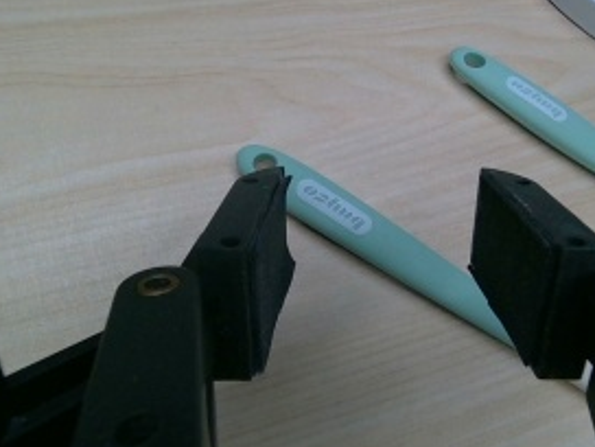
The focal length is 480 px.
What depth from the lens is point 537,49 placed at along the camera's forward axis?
0.585 feet

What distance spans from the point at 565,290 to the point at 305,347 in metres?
0.07

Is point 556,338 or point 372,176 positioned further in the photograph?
point 372,176

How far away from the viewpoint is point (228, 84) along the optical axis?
162 mm

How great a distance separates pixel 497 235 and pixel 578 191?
8.2cm

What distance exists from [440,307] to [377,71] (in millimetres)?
87

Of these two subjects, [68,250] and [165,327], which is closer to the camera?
[165,327]

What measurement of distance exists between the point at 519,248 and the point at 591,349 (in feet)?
0.07

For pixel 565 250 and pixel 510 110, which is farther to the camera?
pixel 510 110

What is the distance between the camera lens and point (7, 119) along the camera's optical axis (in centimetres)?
15.2

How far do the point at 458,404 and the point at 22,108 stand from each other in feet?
0.50

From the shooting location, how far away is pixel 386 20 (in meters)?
0.18

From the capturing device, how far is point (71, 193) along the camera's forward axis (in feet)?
0.47

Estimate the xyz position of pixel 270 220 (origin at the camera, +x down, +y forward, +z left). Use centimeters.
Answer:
(-0.1, 9.2, 0.5)

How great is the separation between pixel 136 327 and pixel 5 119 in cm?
11.6

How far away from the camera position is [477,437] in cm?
12.0

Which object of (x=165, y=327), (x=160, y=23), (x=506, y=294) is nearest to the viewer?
(x=165, y=327)

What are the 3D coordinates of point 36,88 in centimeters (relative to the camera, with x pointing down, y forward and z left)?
(-4.2, 15.7, 8.1)

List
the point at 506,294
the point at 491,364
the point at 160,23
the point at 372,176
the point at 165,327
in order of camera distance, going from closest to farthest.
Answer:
the point at 165,327 < the point at 506,294 < the point at 491,364 < the point at 372,176 < the point at 160,23

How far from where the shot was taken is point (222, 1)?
17.7cm

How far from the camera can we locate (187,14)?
0.17m

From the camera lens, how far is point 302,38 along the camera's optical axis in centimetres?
17.2

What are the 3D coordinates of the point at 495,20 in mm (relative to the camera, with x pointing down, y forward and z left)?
(-83, 183, -81)
